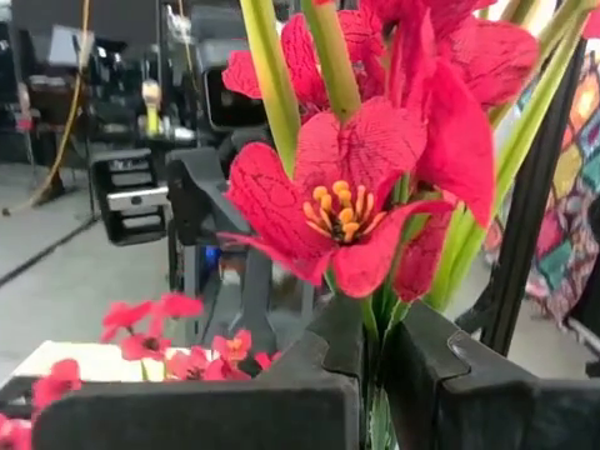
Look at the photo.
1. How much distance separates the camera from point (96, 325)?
About 228.3 centimetres from the camera.
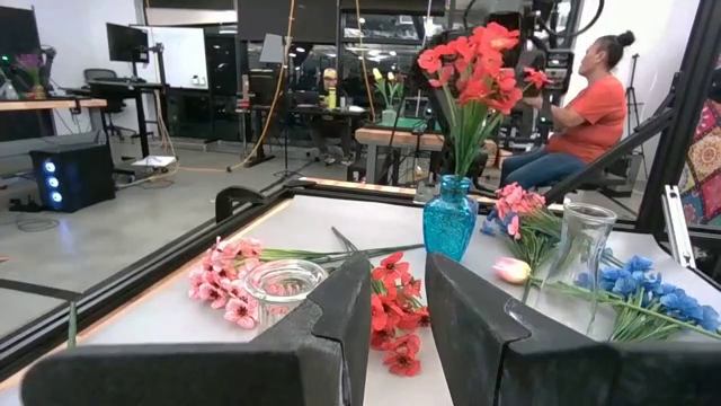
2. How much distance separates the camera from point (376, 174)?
About 214.4 centimetres from the camera.
